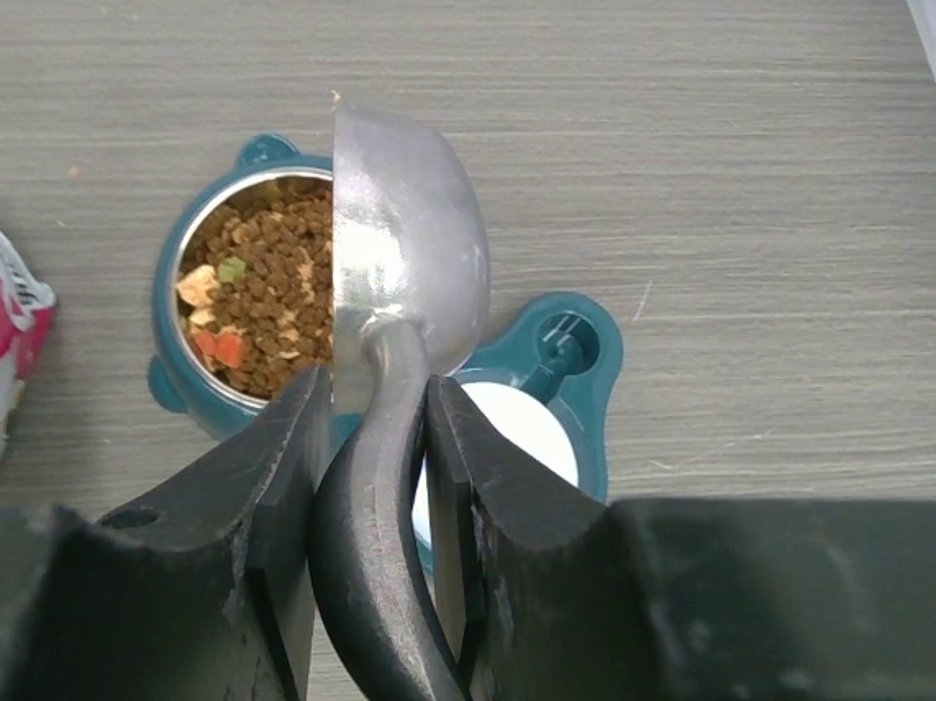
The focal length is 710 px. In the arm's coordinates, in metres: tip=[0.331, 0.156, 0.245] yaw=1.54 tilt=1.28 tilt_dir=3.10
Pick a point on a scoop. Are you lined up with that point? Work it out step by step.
Scoop: at (410, 246)
Going straight down, the gripper lands at: (373, 390)
Error right in the image ≈ 0.008 m
Error up in the image ≈ 0.035 m
Image right, in the arm's axes = (cos(yaw), sin(yaw)) = (cos(1.54), sin(1.54)) = (0.031, 1.000)
Image up, in the arm's axes = (-sin(yaw), cos(yaw)) = (-1.000, 0.031)
Move = error right × image right + error up × image up = 0.008 × (0.031, 1.000) + 0.035 × (-1.000, 0.031) = (-0.035, 0.009) m
Target = tip + move = (0.331, 0.156) + (-0.035, 0.009) = (0.296, 0.165) m
Length of the move = √((-0.035)² + 0.009²) = 0.036 m
Lined up (within 0.02 m)? 0.036 ≥ 0.02, so no
